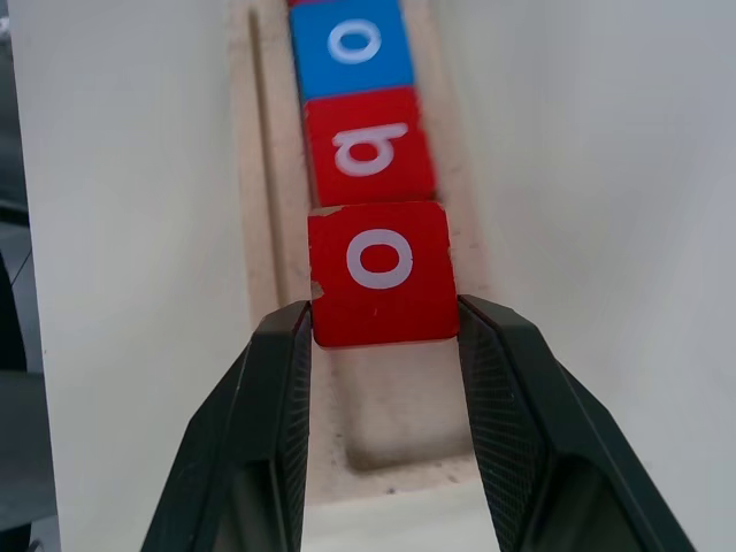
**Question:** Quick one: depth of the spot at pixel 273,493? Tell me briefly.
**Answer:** In camera coordinates, the spot at pixel 273,493 has a depth of 6.1 cm.

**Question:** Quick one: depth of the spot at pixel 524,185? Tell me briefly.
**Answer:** In camera coordinates, the spot at pixel 524,185 has a depth of 12.0 cm.

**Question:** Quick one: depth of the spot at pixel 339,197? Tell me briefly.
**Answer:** In camera coordinates, the spot at pixel 339,197 has a depth of 11.4 cm.

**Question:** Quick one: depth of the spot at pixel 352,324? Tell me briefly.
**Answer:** In camera coordinates, the spot at pixel 352,324 has a depth of 9.6 cm.

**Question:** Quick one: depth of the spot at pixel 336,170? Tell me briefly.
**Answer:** In camera coordinates, the spot at pixel 336,170 has a depth of 11.5 cm.

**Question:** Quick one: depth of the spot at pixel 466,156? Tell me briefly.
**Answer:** In camera coordinates, the spot at pixel 466,156 has a depth of 12.3 cm.

